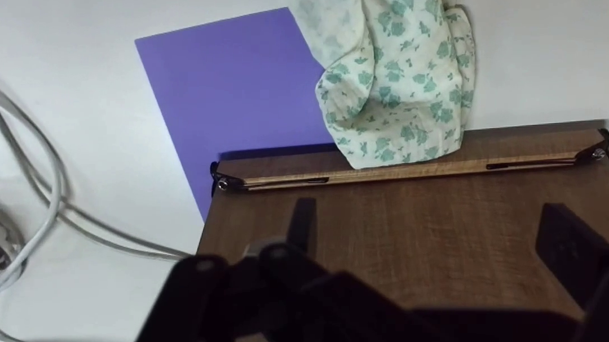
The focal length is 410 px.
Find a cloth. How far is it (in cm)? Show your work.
Location: (384, 24)
Edge pixels: (324, 67), (471, 28)
Apparent size = √((471 − 324)² + (67 − 28)²) = 152 px
True size ≈ 14.0 cm
Depth = focal length × true size ÷ apparent size = 410 × 14.0 ÷ 152 = 37.8 cm
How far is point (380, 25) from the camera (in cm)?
36.4
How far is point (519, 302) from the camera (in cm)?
31.3
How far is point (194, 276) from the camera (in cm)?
10.2
